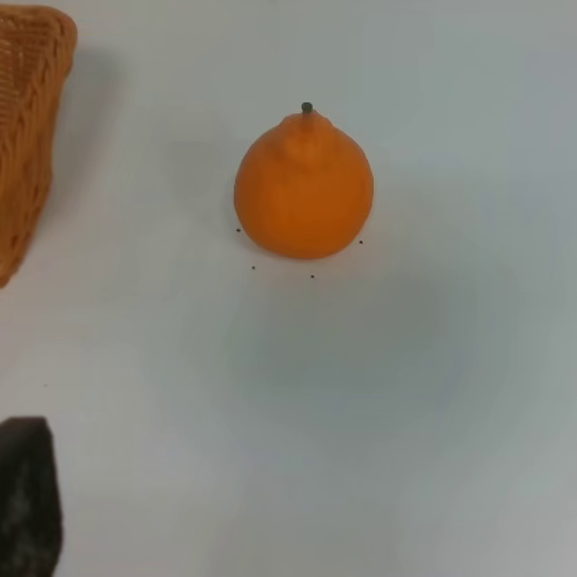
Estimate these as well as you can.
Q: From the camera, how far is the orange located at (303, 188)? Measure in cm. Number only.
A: 45.5
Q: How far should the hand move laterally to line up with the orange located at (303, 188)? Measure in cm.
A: 1.7 left
